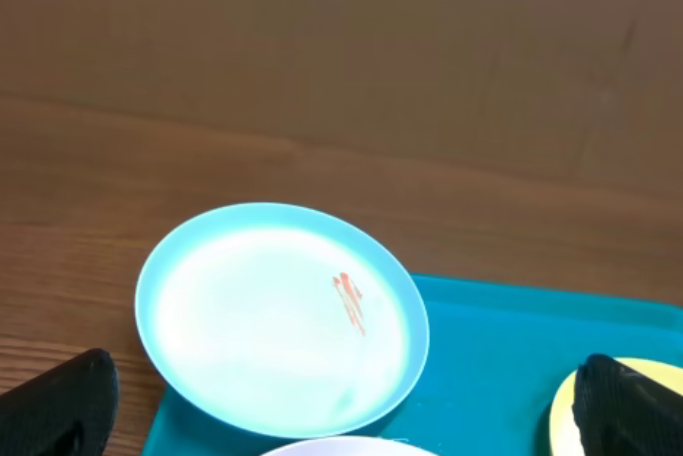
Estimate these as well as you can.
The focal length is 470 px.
The light blue plate located at (281, 311) — how wide is it in reality? Use centimeters. Return JSON.
=> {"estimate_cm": 17.9}
Estimate the camera's range to the light blue plate located at (281, 311). Use centimeters. Return JSON.
=> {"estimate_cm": 32.3}
